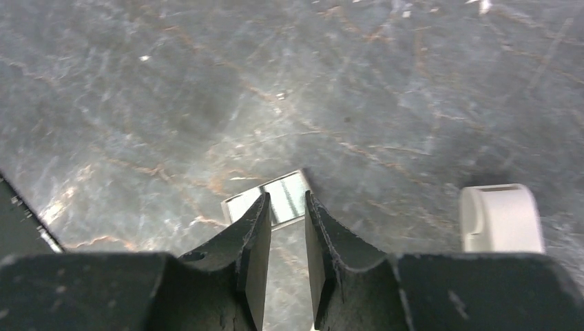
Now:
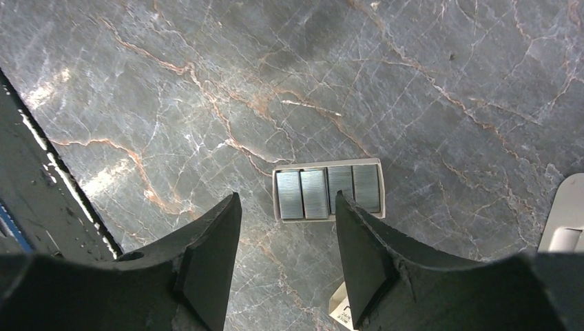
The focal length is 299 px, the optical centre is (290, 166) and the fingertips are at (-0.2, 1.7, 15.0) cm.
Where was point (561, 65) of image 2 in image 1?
[427, 108]
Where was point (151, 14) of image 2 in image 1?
[125, 135]
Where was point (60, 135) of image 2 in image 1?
[71, 240]
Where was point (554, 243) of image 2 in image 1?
[468, 248]
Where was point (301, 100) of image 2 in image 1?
[245, 175]
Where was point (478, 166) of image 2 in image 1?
[394, 197]
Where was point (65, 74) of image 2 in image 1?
[70, 191]
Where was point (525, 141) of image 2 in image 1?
[423, 169]
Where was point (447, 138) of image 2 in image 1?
[363, 180]
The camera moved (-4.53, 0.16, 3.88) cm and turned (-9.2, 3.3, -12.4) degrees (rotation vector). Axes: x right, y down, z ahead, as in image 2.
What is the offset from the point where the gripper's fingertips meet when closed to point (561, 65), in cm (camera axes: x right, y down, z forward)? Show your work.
Match in image 1: (427, 108)
Lens distortion: small
Without the rotation = (427, 108) rotated by (9.2, -3.3, 12.4) degrees = (426, 89)
Disparity in x = 426 - 561 = -135 px
Pixels from centre = 426 - 290 = 136 px
Depth = (focal length · move right - pixels from centre · move ahead) / disparity = (299 · (-4.53) - 136 · 3.88) / (-135) = (-1354.47 - 527.68) / (-135) = -1882.15 / (-135) = 13.9 cm
Right of the camera = (x - centre x) · depth / focal length = (561 - 290) · 13.9 / 299 = 12.6 cm
Down from the camera = (y - centre y) · depth / focal length = (65 - 166) · 13.9 / 299 = -4.7 cm
Offset = (right, down, depth) - fingertips = (12.6, -4.7, 13.9) - (-0.2, 1.7, 15.0) = (12.8, -6.4, -1.1) cm
Would the fingertips close on that exact spot? no
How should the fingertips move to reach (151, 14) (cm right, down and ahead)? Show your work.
Match in image 1: (125, 135)
Lens distortion: small
Without the rotation = (125, 135) rotated by (9.2, -3.3, 12.4) degrees = (111, 44)
Disparity in x = 111 - 151 = -40 px
Pixels from centre = 111 - 290 = -179 px
Depth = (focal length · move right - pixels from centre · move ahead) / disparity = (299 · (-4.53) - (-179) · 3.88) / (-40) = (-1354.47 - (-694.52)) / (-40) = -659.95 / (-40) = 16.5 cm
Right of the camera = (x - centre x) · depth / focal length = (151 - 290) · 16.5 / 299 = -7.7 cm
Down from the camera = (y - centre y) · depth / focal length = (14 - 166) · 16.5 / 299 = -8.4 cm
Offset = (right, down, depth) - fingertips = (-7.7, -8.4, 16.5) - (-0.2, 1.7, 15.0) = (-7.5, -10.1, 1.5) cm
Would the fingertips close on that exact spot? no
